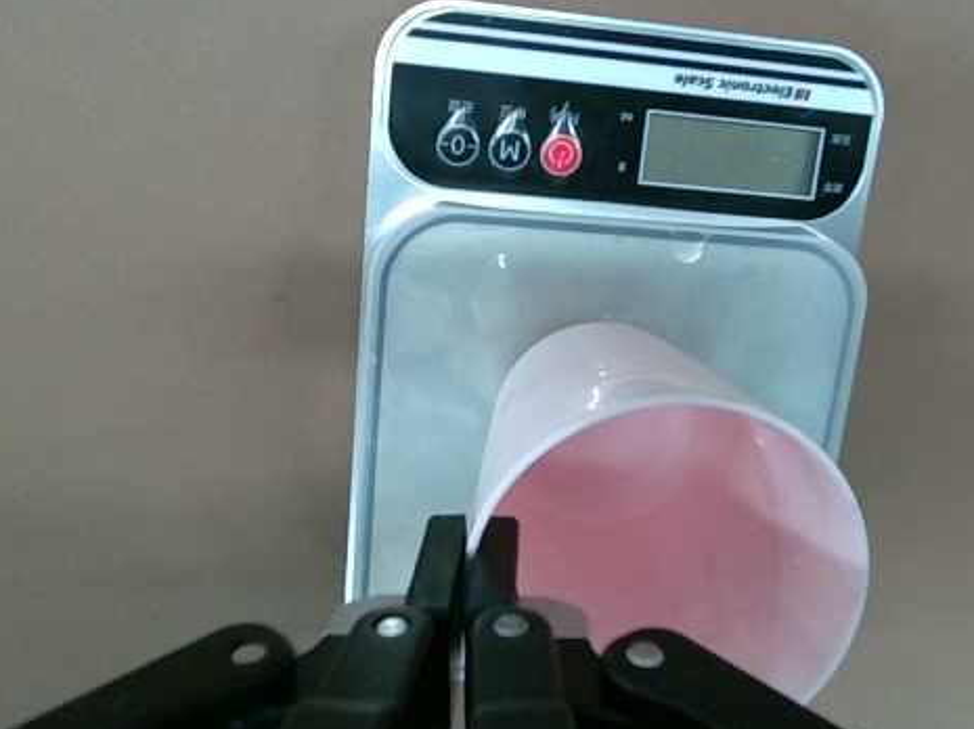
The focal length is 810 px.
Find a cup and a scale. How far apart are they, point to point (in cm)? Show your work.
Cup: at (675, 507), depth ≈ 21.4 cm
Scale: at (662, 179), depth ≈ 23.6 cm
Offset in the image plane ≈ 8.9 cm
Depth offset = 23.6 - 21.4 = 2.2 cm
Distance = √(offset in the image plane² + depth offset²) = √(8.9² + 2.2²) = 9.2 cm
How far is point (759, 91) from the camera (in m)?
0.233
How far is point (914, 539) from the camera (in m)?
0.295
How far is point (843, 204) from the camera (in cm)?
24.5
